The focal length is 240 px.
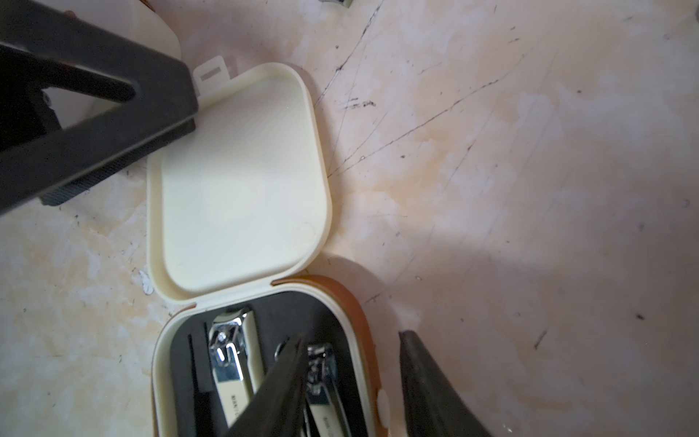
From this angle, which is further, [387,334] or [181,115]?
[387,334]

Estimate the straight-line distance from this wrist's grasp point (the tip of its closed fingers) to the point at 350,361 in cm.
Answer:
1.1

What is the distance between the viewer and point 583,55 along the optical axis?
0.102 m

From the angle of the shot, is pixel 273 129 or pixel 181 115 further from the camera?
pixel 273 129

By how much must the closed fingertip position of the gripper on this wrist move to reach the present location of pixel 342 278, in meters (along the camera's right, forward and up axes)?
(-0.004, 0.024, 0.023)

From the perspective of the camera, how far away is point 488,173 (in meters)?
0.107

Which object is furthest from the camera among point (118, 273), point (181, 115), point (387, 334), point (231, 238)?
point (118, 273)

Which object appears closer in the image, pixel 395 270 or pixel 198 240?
pixel 395 270

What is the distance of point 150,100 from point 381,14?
114mm

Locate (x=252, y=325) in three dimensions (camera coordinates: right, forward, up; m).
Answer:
(-0.046, 0.118, -0.049)

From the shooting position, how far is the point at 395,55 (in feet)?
0.406

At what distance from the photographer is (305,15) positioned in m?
0.140

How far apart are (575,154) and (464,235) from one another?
5.3cm

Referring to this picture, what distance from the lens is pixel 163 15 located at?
174mm

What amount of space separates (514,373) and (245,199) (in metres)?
0.144

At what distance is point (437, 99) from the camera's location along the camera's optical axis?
11.6 centimetres

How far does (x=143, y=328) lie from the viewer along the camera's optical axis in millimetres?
149

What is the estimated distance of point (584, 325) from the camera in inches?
3.66

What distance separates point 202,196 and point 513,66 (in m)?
0.170

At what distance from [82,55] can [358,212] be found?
0.104m

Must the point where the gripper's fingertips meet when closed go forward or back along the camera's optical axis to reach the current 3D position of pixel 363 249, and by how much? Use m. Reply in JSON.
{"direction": "forward", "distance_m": 0.023}

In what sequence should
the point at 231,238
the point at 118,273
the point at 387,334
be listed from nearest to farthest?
the point at 387,334, the point at 231,238, the point at 118,273

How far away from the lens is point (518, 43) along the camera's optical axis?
0.109 meters

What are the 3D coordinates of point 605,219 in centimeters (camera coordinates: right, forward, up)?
(9.9, 9.5, -0.1)

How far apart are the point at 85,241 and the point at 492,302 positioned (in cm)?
25.5

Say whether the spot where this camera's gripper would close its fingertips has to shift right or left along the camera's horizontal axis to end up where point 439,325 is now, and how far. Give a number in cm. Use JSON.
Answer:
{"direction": "right", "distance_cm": 3.9}

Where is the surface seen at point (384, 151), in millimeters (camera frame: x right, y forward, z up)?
(17, 120, 30)
